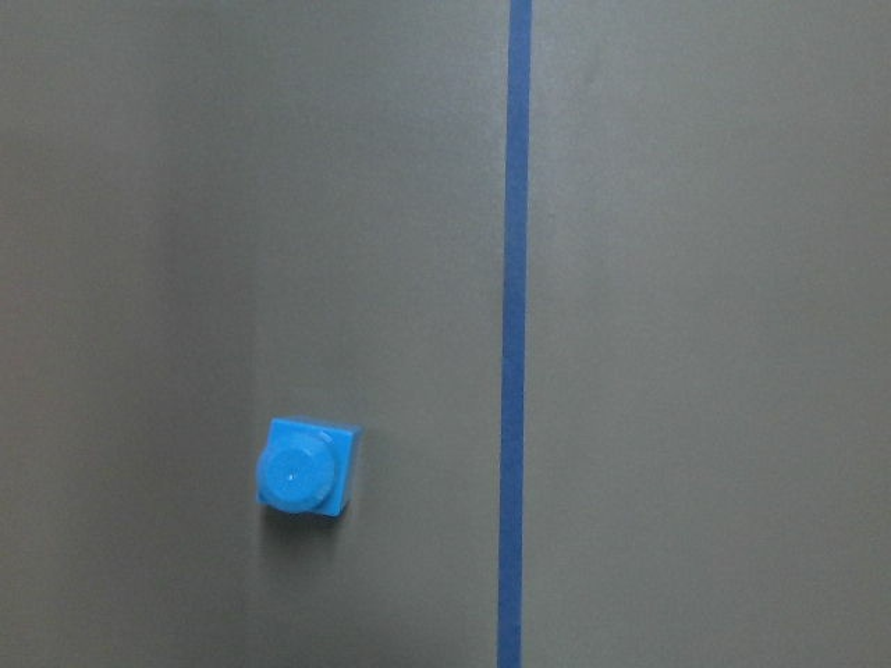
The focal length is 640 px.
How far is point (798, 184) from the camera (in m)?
0.292
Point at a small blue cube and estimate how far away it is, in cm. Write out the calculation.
Pixel: (304, 466)
Edges: (298, 513), (314, 421)
Size in pixels = sqrt((314 - 298)^2 + (513 - 421)^2) = 93 px
True size: about 3.4 cm
Distance = focal length * true size / size in pixels = 640 * 3.4 / 93 = 23.4 cm
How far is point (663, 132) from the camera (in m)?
0.293
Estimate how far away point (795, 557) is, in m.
0.278
